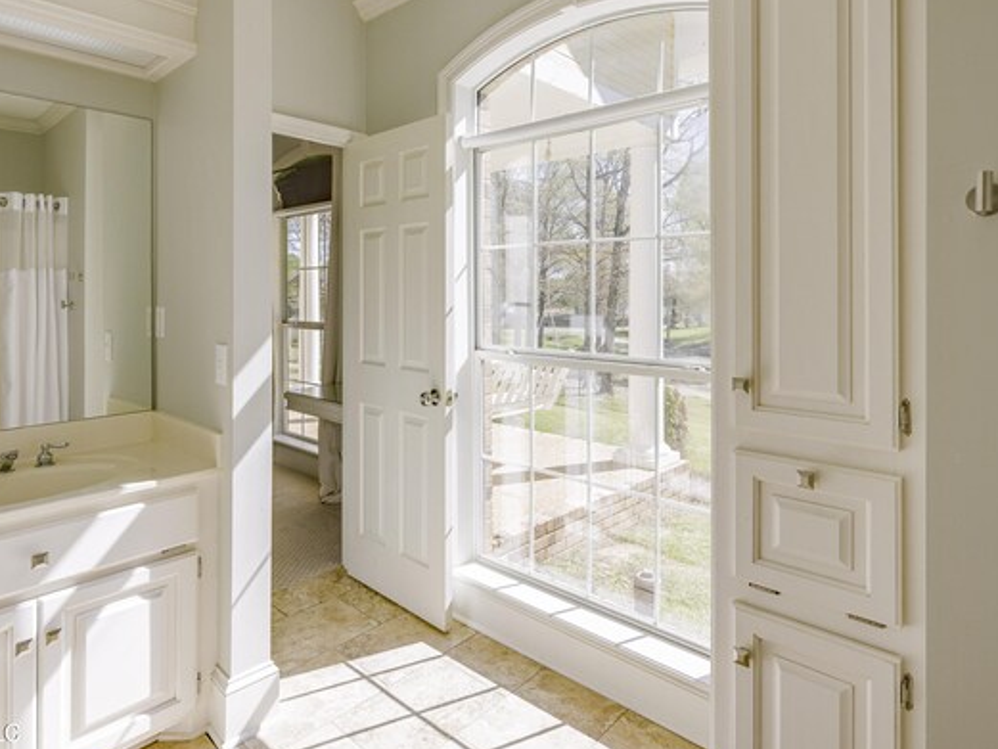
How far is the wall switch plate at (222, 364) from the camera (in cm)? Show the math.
Endpoints: (222, 342), (221, 386)
True size ≈ 14.6 cm
Size in the image = √((222 − 221)² + (386 − 342)²) = 44 px
Focal length ≈ 610 px
Depth = focal length × true size / size in the image = 610 × 14.6 / 44 = 202.4 cm
